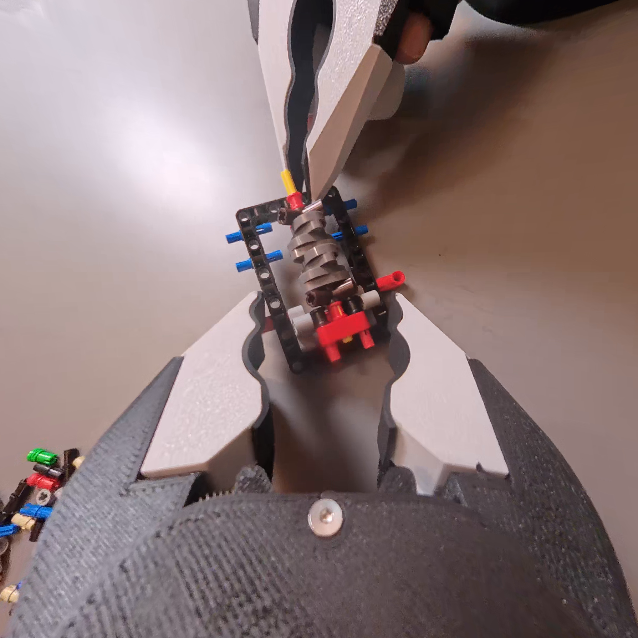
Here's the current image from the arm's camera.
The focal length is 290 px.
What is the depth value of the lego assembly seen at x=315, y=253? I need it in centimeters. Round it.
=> About 12 centimeters
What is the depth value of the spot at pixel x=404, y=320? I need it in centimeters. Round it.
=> About 11 centimeters
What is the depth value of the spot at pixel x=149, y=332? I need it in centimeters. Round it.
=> About 17 centimeters
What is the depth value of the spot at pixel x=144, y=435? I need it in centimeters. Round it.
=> About 7 centimeters
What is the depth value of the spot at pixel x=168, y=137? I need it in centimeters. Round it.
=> About 20 centimeters
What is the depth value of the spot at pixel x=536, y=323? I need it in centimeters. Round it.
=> About 14 centimeters
